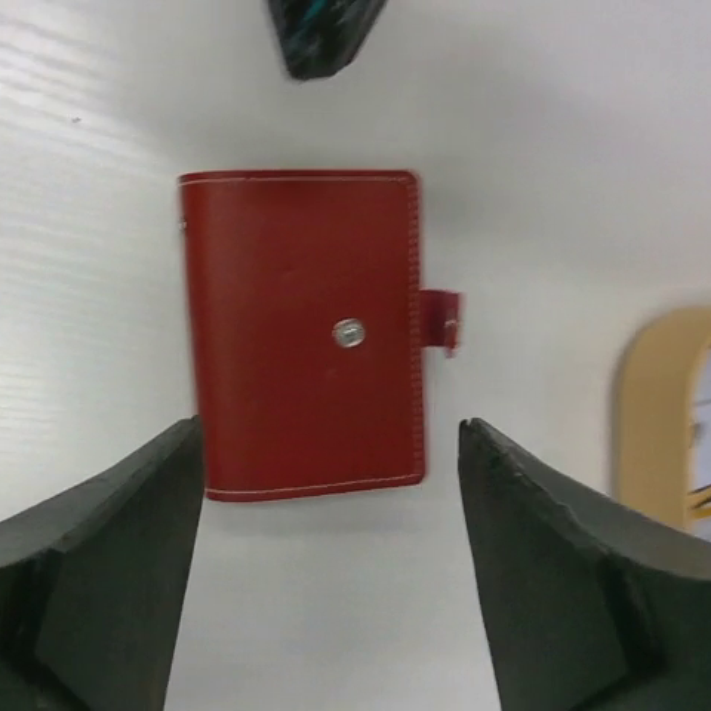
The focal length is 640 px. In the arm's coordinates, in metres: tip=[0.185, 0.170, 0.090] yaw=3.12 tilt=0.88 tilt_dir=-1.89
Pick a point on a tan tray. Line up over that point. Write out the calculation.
Tan tray: at (664, 359)
Where the gripper would land: (272, 402)
Offset right in the picture ≈ 0.156 m
Offset up in the picture ≈ 0.011 m
Picture right, in the arm's axes = (cos(yaw), sin(yaw)) = (cos(3.12), sin(3.12)) = (-1.000, 0.022)
Picture up, in the arm's axes = (-sin(yaw), cos(yaw)) = (-0.022, -1.000)
Move = offset right × picture right + offset up × picture up = 0.156 × (-1.000, 0.022) + 0.011 × (-0.022, -1.000) = (-0.156, -0.008) m
New position = tip + move = (0.185, 0.170) + (-0.156, -0.008) = (0.029, 0.162) m
Length of the move = √((-0.156)² + (-0.008)²) = 0.156 m
Lined up before the move (within 0.02 m)? 0.156 ≥ 0.02, so no
